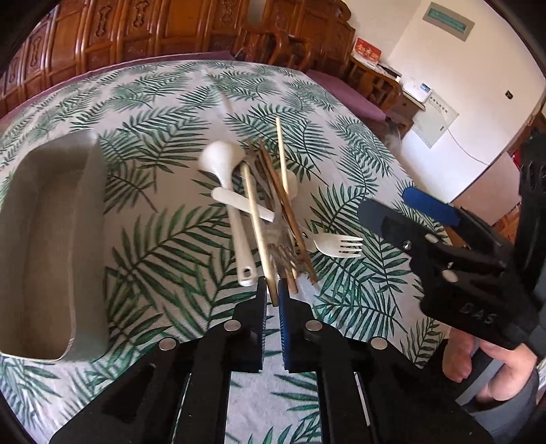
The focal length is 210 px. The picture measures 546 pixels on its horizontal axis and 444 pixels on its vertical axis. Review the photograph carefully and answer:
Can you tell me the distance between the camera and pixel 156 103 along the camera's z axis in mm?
255

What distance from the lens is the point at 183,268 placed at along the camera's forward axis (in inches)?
6.09

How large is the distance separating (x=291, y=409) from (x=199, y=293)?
0.119 metres

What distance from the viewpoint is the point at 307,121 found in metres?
0.344

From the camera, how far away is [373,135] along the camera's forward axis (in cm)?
42.5

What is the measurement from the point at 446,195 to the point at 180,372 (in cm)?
181.5

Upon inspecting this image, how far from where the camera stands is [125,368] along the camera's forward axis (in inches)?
3.90

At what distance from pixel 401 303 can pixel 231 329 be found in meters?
0.214

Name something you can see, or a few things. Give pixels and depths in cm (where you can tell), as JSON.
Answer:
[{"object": "pale wooden chopstick", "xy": [256, 222], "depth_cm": 16.7}, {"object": "white plastic fork", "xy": [336, 243], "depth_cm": 20.2}, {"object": "grey oblong container", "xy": [51, 239]}]

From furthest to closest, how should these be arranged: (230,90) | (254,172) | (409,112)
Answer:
1. (409,112)
2. (230,90)
3. (254,172)

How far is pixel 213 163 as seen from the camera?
19.4cm

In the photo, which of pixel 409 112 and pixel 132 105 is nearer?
pixel 132 105

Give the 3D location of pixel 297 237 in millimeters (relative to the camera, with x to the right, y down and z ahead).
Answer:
(21, 4, 180)

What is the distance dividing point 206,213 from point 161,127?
156 millimetres

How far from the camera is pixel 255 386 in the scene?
124 millimetres

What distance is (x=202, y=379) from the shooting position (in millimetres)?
47

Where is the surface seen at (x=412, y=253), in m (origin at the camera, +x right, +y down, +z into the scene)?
(0.066, 0.010, 0.083)

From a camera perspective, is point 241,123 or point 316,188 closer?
point 316,188
